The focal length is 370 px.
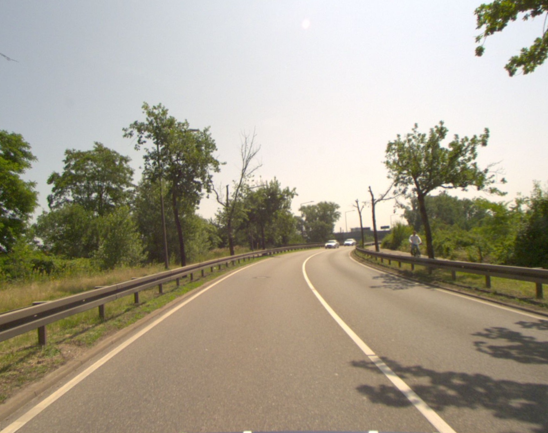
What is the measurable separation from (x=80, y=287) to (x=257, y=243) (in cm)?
3819

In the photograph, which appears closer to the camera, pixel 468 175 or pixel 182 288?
pixel 182 288

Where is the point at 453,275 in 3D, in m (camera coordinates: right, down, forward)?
(5.82, 1.98, 12.55)

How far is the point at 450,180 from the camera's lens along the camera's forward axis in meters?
15.1

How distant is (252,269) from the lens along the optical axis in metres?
22.6

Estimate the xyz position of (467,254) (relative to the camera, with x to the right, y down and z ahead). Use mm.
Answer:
(9960, 2052, 20044)

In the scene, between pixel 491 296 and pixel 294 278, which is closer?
pixel 491 296

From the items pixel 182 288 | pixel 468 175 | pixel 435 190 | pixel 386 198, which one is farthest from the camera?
pixel 386 198

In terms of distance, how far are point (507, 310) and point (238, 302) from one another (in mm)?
6391

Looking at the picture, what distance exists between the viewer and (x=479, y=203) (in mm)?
20296

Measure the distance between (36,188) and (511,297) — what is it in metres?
24.8

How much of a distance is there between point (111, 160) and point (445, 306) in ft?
123

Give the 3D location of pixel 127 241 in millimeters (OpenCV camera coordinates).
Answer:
(-10340, 1759, 25301)

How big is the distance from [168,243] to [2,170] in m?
11.9

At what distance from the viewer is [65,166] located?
39877 mm

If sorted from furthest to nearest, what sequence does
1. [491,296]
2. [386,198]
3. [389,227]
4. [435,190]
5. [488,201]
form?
1. [389,227]
2. [386,198]
3. [488,201]
4. [435,190]
5. [491,296]

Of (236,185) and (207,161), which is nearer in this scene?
(207,161)

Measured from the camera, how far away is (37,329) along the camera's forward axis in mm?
4642

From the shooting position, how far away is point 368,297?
35.4ft

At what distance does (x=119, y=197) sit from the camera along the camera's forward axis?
38.5 metres

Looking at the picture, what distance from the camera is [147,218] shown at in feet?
90.5

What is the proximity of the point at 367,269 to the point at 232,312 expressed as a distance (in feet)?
43.2

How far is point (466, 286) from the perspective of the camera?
11.8 m
